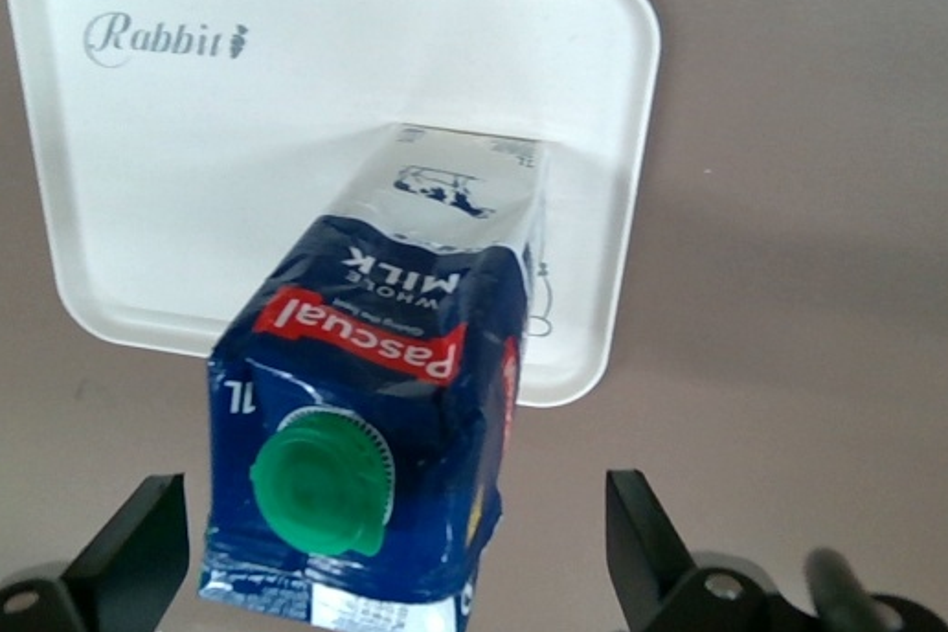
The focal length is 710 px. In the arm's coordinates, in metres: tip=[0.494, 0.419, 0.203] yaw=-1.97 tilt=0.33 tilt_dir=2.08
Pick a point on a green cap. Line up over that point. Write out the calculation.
Green cap: pixel (322, 478)
Going straight down, the gripper lands at: (396, 484)
Offset right in the picture ≈ -0.016 m
Offset up in the picture ≈ 0.003 m
Picture right, in the arm's axes = (cos(yaw), sin(yaw)) = (cos(-1.97), sin(-1.97)) = (-0.389, -0.921)
Picture up, in the arm's axes = (-sin(yaw), cos(yaw)) = (0.921, -0.389)
Move = offset right · picture right + offset up · picture up = -0.016 · (-0.389, -0.921) + 0.003 · (0.921, -0.389) = (0.009, 0.014) m
Goal = tip + move = (0.494, 0.419) + (0.009, 0.014) = (0.503, 0.433) m
Length of the move = √(0.009² + 0.014²) = 0.017 m
Lined up already (within 0.02 m)? 0.017 < 0.02, so yes
